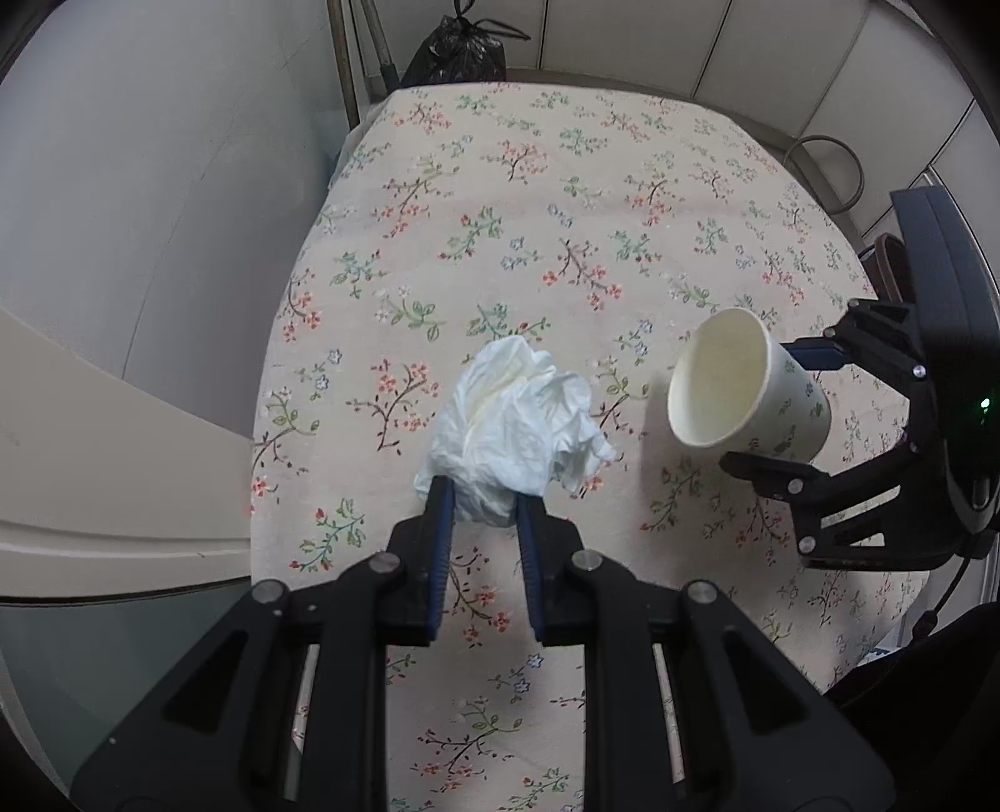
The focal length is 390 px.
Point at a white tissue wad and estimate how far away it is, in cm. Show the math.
Position in the image: (515, 426)
Edges: (473, 520), (566, 372)
Apparent size = sqrt((566 - 473)^2 + (520 - 372)^2) = 175 px
Physical size ≈ 5.5 cm
Distance from the camera = focal length * physical size / apparent size = 390 * 5.5 / 175 = 12.3 cm
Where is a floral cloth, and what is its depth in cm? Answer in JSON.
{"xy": [588, 223], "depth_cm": 25.9}
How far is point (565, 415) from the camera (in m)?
0.117
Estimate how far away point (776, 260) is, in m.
0.260
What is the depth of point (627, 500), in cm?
20.1
